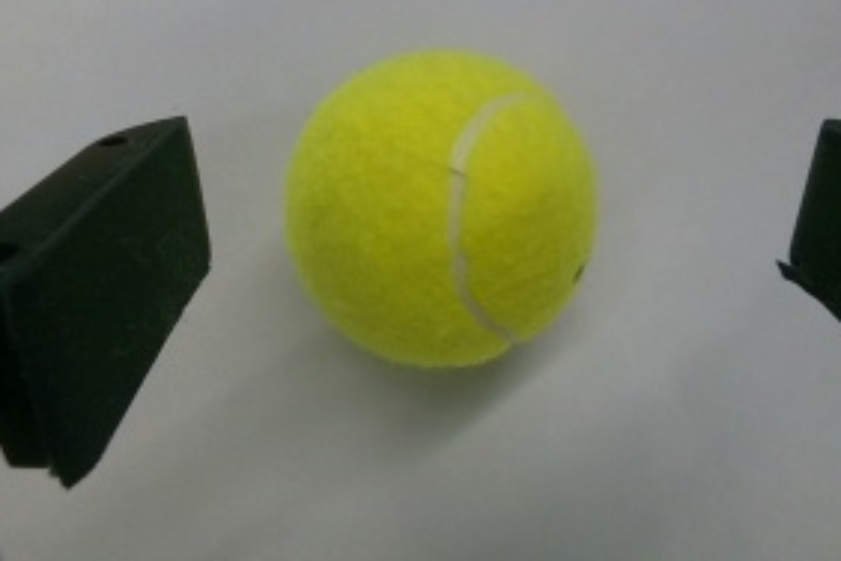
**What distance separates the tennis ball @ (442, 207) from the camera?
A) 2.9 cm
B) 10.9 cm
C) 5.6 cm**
B

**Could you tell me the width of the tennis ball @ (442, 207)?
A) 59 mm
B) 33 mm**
A

